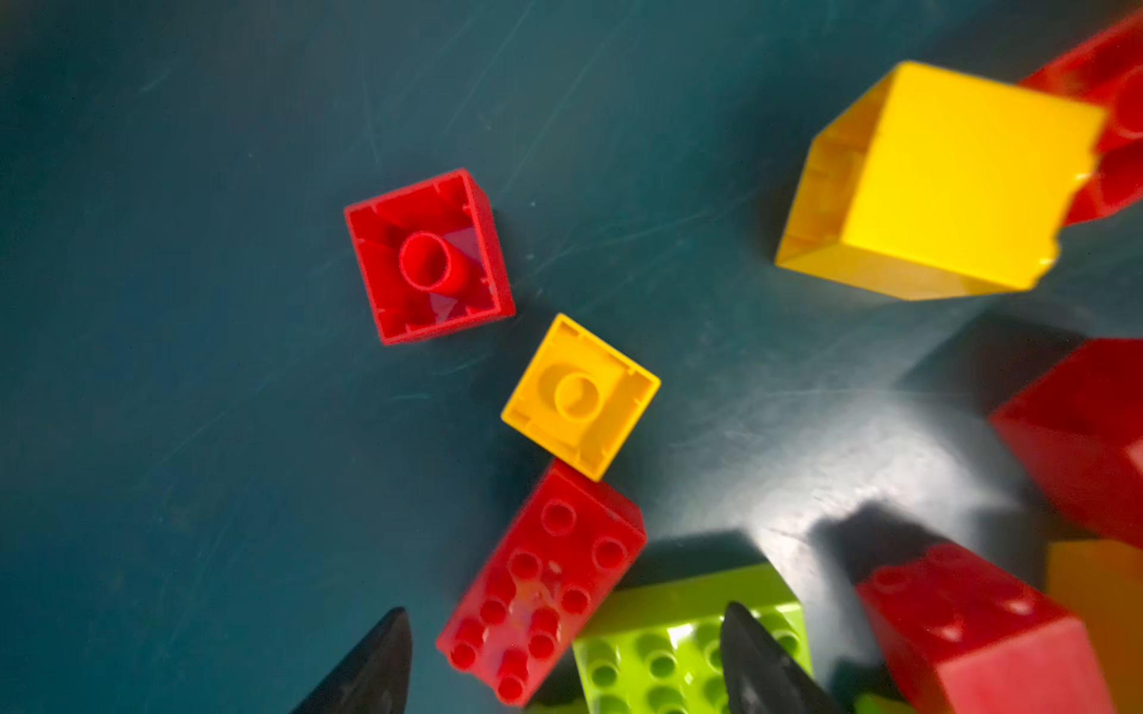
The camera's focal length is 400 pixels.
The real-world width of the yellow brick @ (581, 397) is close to 3 centimetres.
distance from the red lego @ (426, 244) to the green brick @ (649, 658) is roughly 12 centimetres
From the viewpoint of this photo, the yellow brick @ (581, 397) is 11 centimetres away.
